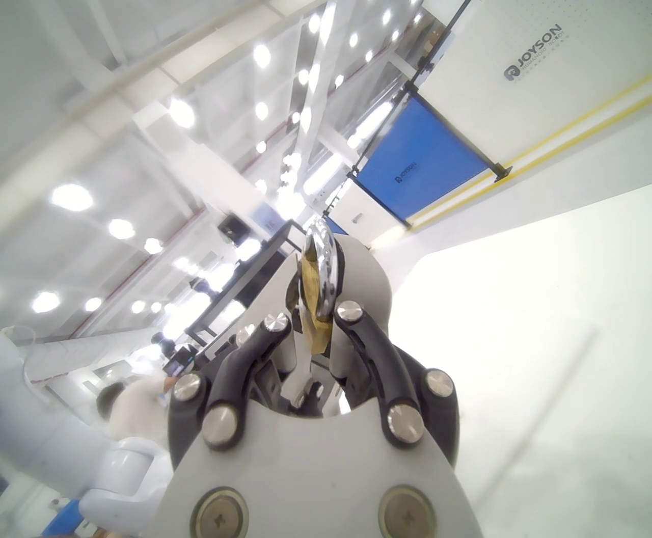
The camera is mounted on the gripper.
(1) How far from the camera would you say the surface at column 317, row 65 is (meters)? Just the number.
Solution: 3.98
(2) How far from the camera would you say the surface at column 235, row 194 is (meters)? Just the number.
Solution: 3.28
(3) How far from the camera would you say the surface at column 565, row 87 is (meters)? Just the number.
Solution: 1.38
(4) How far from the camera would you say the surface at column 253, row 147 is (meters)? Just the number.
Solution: 4.66
